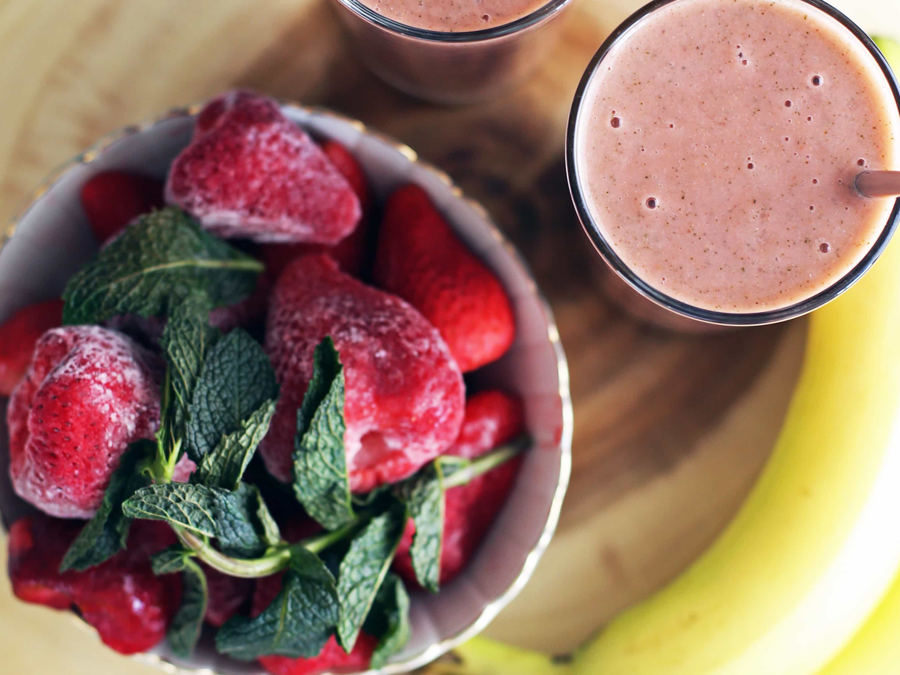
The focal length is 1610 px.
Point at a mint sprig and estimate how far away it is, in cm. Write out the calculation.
Position in the image: (226, 453)
Opposite edges: (112, 243), (379, 663)
Apparent size = sqrt((379 - 112)^2 + (663 - 243)^2) = 498 px
Actual size ≈ 11.3 cm
Depth = focal length * actual size / apparent size = 1610 * 11.3 / 498 = 36.5 cm
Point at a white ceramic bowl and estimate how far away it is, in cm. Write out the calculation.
Position in the image: (519, 371)
Opposite edges: (7, 231), (563, 493)
Apparent size = sqrt((563 - 7)^2 + (493 - 231)^2) = 615 px
Actual size ≈ 15.7 cm
Depth = focal length * actual size / apparent size = 1610 * 15.7 / 615 = 41.1 cm
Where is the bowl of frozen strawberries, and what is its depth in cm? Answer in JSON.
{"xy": [264, 400], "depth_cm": 36.6}
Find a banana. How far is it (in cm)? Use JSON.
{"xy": [787, 517], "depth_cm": 40.2}
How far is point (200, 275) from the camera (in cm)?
38.6
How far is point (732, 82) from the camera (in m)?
0.384
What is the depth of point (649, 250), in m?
0.382
